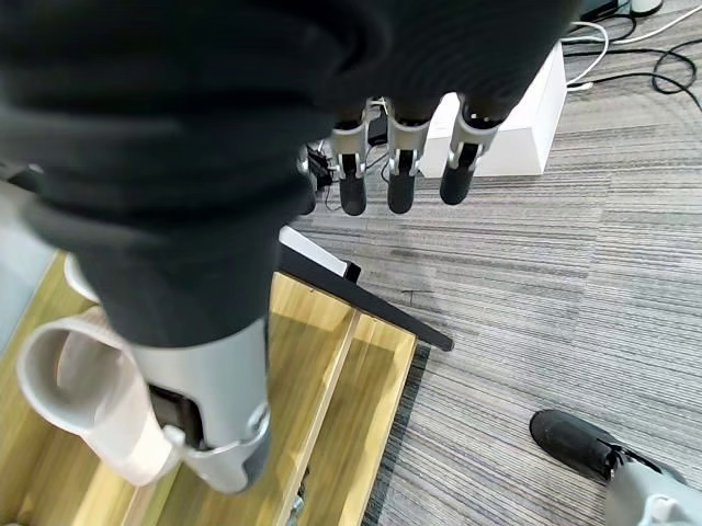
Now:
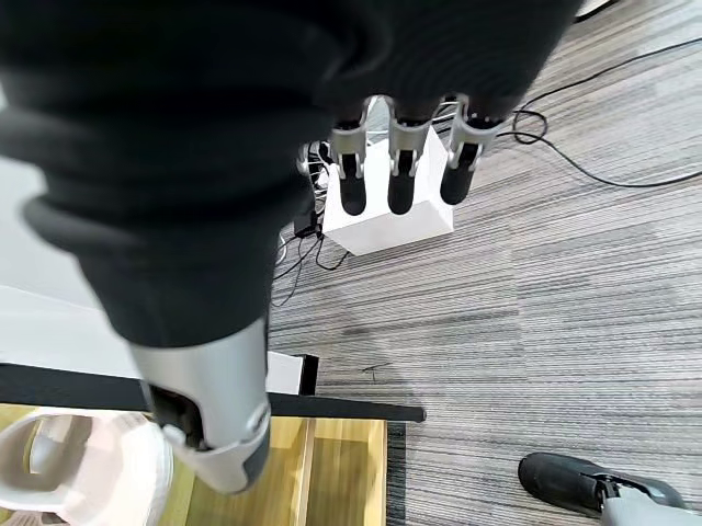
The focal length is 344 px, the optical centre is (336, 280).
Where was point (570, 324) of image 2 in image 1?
[640, 302]
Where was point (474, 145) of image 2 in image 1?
on the gripper
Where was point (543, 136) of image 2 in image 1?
[689, 88]
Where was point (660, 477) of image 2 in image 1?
[675, 466]
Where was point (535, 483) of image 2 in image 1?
[545, 435]
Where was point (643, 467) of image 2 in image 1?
[661, 452]
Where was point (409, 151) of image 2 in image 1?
on the gripper
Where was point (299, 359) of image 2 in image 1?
[344, 264]
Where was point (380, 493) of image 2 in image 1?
[394, 397]
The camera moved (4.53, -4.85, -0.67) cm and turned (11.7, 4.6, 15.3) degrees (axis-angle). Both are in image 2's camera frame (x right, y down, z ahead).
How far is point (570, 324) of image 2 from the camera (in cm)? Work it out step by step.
Same point in image 1: (640, 302)
Lens distortion: small
Corrected for the turn = (640, 302) rotated by (-11.7, -4.6, -15.3) degrees = (601, 295)
Disparity in x = 601 - 570 = 31 px
Pixels from centre = 601 - 336 = 265 px
Depth = (focal length * move right - pixels from centre * move ahead) / disparity = (344 * 4.53 - 265 * (-0.67)) / 31 = (1558.32 - (-177.55)) / 31 = 1735.87 / 31 = 56.0 cm
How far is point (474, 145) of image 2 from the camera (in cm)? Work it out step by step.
Same point in image 1: it moves with the camera, so can't triangulate
Depth by eye ~ 14.8 cm
